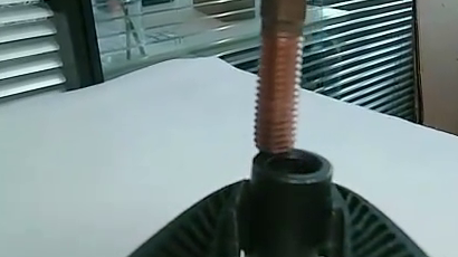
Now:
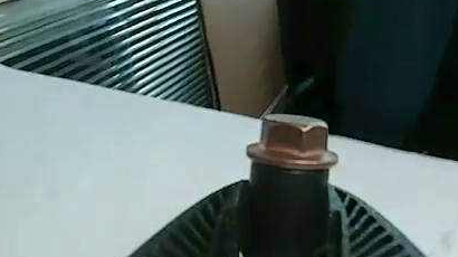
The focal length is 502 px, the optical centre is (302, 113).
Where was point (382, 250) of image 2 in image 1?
on the gripper
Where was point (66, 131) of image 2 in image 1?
hidden
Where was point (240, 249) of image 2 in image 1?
on the gripper
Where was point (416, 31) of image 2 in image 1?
out of view
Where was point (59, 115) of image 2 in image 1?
hidden
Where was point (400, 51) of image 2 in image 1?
out of view
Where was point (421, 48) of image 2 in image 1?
out of view
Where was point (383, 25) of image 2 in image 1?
out of view
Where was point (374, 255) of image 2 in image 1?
on the gripper
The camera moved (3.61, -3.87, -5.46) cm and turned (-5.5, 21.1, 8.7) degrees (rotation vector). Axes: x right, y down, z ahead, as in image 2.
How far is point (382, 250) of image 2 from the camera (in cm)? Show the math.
In image 1: it moves with the camera, so can't triangulate
Depth by eye ≈ 10.3 cm
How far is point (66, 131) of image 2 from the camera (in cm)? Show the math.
In image 1: hidden, so can't triangulate
Depth by eye ≈ 57.5 cm
